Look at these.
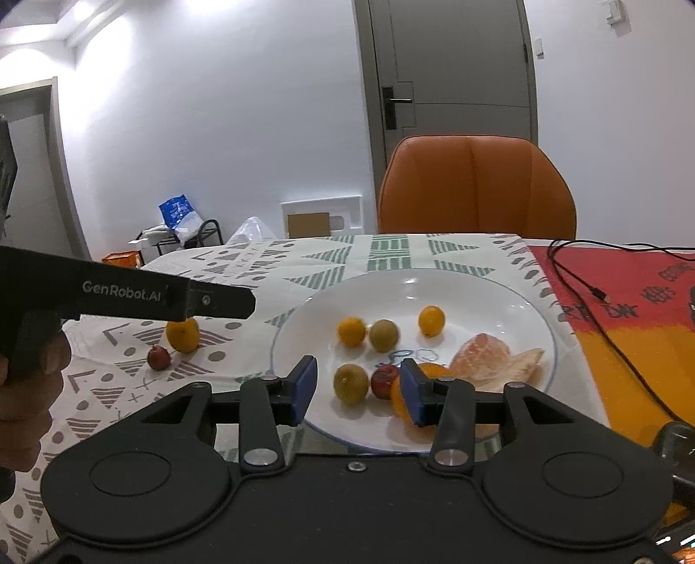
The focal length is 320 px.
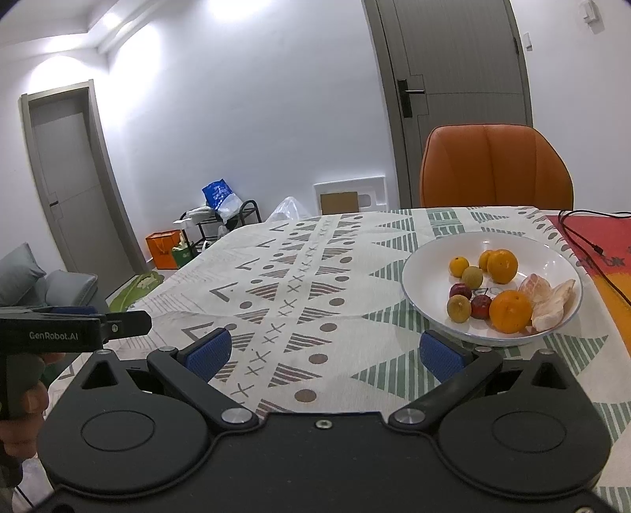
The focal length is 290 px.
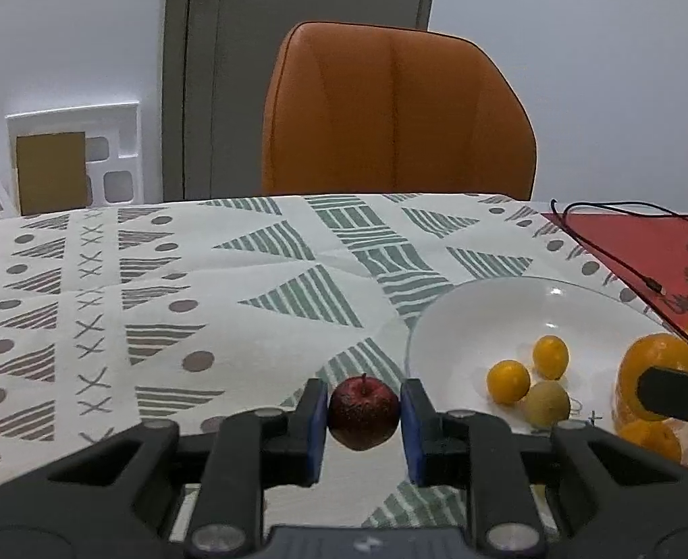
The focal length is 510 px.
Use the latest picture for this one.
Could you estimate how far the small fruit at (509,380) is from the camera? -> ~263 mm
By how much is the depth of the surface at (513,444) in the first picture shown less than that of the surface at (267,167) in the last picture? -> 565 mm
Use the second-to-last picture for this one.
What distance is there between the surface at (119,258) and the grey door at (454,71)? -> ~3124 mm
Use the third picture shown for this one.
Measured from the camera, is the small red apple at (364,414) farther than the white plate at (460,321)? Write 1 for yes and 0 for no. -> 0
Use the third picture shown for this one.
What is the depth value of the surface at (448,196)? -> ~536 mm
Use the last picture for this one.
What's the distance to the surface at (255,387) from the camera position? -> ~268 mm
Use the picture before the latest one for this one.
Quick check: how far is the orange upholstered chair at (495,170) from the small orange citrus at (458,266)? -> ~583 mm
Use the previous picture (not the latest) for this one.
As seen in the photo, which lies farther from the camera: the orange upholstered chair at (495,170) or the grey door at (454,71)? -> the grey door
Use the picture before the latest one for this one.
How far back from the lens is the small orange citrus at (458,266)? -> ~329 mm
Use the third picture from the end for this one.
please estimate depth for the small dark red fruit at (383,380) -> ~210 mm
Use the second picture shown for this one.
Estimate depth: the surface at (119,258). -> ~2375 mm
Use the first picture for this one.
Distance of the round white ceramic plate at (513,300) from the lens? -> ~256 mm
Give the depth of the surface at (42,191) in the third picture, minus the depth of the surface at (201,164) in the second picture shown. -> -644 mm
